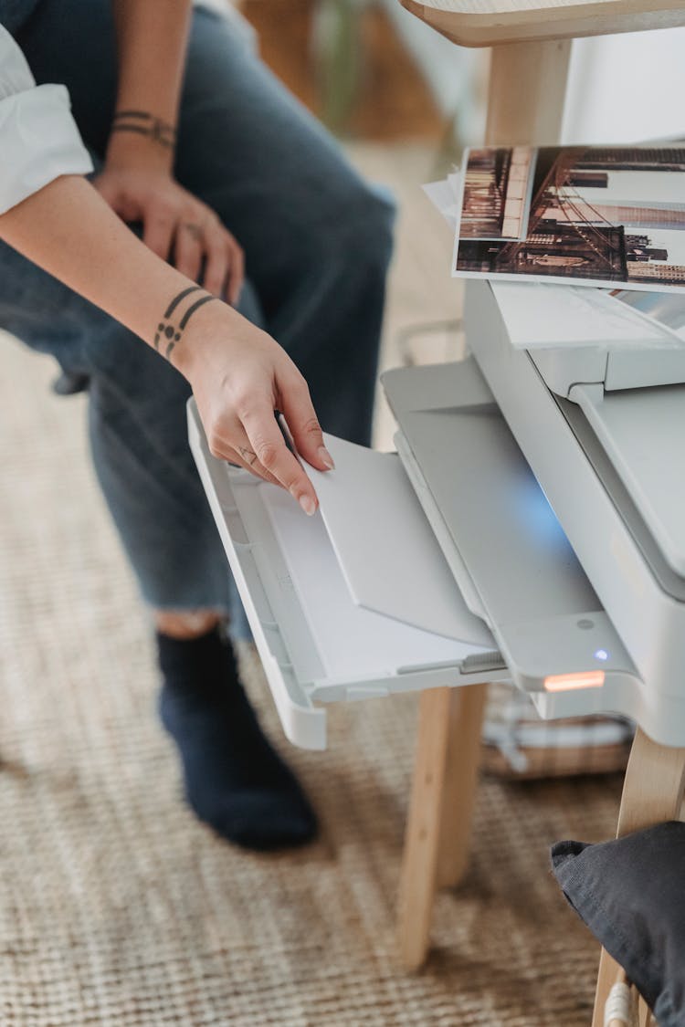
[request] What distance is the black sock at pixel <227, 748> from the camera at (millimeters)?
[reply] About 1843 mm from the camera.
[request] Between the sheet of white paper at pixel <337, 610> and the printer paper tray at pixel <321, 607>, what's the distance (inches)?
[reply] My estimate is 0.5 in.
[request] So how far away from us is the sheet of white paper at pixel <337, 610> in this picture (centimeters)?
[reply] I'd say 122.6 cm.
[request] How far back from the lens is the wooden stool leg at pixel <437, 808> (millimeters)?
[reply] 1557 mm, roughly.
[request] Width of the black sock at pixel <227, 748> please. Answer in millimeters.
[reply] Maybe 89 mm.
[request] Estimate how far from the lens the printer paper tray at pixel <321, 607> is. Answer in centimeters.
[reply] About 122.7 cm from the camera.
